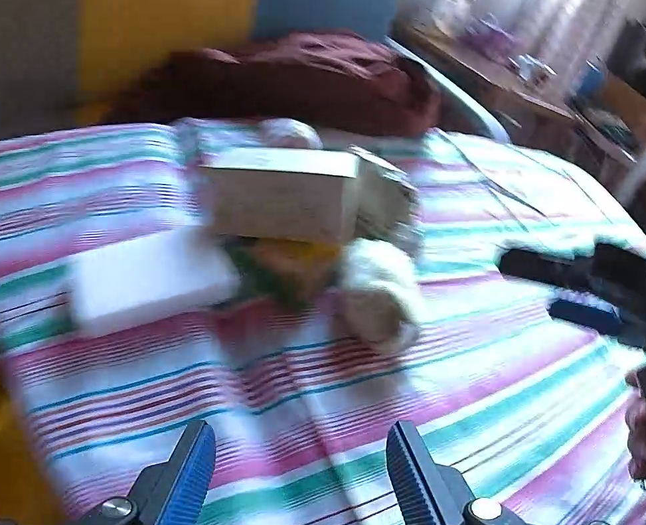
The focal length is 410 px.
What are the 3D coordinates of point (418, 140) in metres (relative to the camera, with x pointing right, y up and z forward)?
(0.131, 0.170, 0.530)

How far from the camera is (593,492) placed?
0.224m

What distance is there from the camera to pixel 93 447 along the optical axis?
0.170 metres

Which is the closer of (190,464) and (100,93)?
(190,464)

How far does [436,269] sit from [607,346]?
0.224 m

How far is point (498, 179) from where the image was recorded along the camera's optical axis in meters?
0.530

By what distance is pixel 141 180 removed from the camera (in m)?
0.324

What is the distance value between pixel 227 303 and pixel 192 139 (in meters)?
0.213

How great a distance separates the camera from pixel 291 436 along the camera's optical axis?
0.208 meters

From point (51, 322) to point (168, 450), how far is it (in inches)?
4.48

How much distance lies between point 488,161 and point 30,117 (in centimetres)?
91.3

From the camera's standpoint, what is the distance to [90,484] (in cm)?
15.6

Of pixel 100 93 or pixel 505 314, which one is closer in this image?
pixel 505 314

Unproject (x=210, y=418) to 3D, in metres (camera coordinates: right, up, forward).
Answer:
(-0.060, -0.082, 0.199)

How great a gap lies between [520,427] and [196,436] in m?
0.246

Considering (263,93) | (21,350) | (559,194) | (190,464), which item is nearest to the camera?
(190,464)

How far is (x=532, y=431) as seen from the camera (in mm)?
251

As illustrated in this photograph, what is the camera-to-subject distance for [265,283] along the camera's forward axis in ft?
0.884

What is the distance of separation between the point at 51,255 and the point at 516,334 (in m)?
0.379

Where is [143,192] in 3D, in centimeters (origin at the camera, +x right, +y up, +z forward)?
(-14.8, 6.2, 31.3)

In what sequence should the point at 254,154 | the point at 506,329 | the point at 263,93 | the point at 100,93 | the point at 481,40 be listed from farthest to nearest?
the point at 481,40
the point at 100,93
the point at 263,93
the point at 506,329
the point at 254,154

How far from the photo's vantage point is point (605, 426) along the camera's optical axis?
275 millimetres

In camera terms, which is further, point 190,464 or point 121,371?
point 121,371
